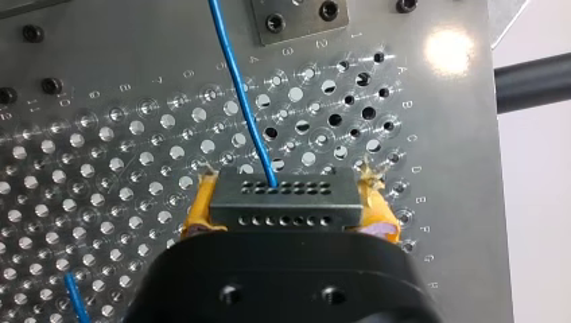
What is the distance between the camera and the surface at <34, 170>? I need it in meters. 0.26 m.
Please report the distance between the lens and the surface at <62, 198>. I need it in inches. 11 in.
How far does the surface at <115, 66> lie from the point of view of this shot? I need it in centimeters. 24 cm.
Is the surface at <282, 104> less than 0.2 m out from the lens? No.
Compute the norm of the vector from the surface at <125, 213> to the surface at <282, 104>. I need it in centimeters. 13 cm.
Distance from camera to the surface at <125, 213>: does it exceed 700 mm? No.
